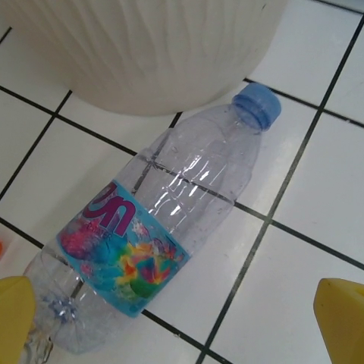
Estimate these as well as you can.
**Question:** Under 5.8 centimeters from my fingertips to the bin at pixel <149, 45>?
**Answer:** no

